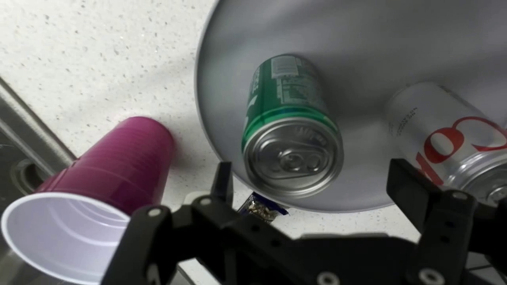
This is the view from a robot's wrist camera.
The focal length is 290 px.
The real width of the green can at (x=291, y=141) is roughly 47 mm.
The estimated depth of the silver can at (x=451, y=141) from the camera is 177 mm.
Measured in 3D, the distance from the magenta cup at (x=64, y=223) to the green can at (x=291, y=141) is 187 mm.
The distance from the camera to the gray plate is 223 mm.
